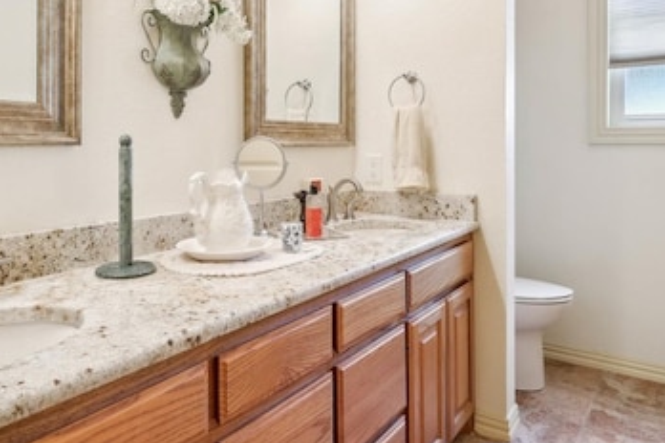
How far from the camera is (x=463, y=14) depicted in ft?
6.78

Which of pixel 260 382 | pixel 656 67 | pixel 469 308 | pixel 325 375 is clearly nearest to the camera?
pixel 260 382

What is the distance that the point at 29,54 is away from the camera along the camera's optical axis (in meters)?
1.16

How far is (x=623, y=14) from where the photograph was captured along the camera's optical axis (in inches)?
103

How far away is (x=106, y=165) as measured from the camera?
4.48 feet

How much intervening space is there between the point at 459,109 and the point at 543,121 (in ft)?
3.09

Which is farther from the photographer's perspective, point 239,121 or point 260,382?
point 239,121

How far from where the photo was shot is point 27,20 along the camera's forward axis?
1.14m

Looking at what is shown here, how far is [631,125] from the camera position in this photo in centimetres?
267

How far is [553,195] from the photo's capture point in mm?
2877

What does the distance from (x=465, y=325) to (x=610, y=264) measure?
1134 mm

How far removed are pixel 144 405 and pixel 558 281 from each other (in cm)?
253

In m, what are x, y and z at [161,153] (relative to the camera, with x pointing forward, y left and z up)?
(1.52, 0.51, 0.20)

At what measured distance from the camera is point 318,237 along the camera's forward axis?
1784 mm

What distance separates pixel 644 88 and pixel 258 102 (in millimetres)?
1987

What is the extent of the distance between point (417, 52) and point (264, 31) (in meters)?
0.71

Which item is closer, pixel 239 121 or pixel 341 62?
pixel 239 121

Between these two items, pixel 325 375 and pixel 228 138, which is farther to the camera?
pixel 228 138

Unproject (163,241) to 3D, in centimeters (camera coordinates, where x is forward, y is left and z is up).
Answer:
(151, 49, -5)

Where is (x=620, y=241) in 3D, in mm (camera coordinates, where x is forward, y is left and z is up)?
(2746, -1406, -79)

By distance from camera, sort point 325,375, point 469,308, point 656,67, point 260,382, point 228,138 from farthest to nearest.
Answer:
point 656,67
point 469,308
point 228,138
point 325,375
point 260,382

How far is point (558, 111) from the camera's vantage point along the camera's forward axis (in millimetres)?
2791

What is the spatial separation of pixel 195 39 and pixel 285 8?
0.56 meters
